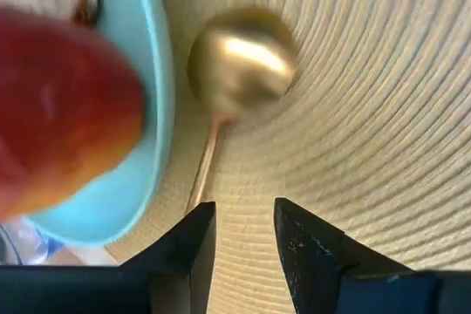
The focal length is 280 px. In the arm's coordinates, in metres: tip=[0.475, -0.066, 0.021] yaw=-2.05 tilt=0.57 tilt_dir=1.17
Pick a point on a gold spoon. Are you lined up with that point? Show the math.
Gold spoon: at (241, 59)
Where the gripper would land: (265, 188)
Error right in the image ≈ -0.011 m
Error up in the image ≈ 0.054 m
Image right, in the arm's axes = (cos(yaw), sin(yaw)) = (cos(-2.05), sin(-2.05)) = (-0.461, -0.887)
Image up, in the arm's axes = (-sin(yaw), cos(yaw)) = (0.887, -0.461)
Move = error right × image right + error up × image up = -0.011 × (-0.461, -0.887) + 0.054 × (0.887, -0.461) = (0.053, -0.015) m
New position = tip + move = (0.475, -0.066) + (0.053, -0.015) = (0.528, -0.081) m
Distance to move = √(0.053² + (-0.015)²) = 0.055 m
Lined up (within 0.02 m)? 0.055 ≥ 0.02, so no
